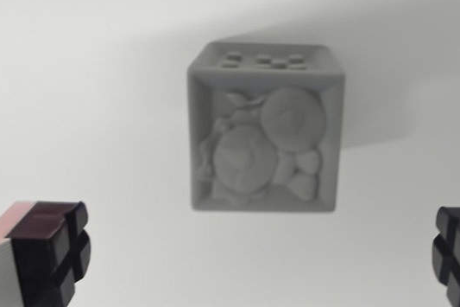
To grasp the grey cube at <267, 99>, the gripper must open about 2 inches.
